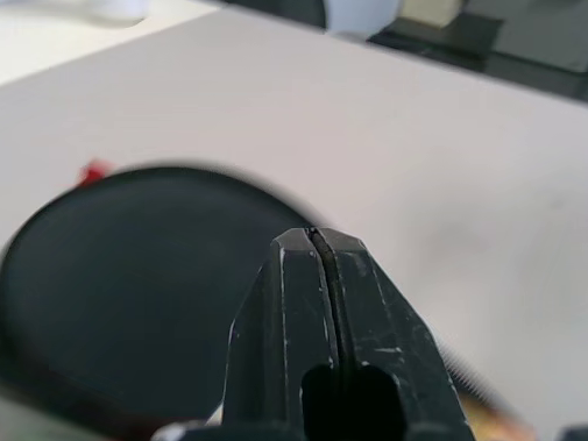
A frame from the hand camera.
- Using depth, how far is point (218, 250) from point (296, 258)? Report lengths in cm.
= 19
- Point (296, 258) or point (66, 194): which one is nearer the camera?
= point (296, 258)
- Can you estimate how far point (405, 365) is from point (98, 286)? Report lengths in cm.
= 20
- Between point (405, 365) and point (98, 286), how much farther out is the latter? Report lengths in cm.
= 16
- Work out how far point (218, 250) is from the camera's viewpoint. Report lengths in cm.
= 26
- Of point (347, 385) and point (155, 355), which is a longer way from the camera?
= point (155, 355)
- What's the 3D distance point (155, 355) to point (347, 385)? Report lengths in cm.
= 16
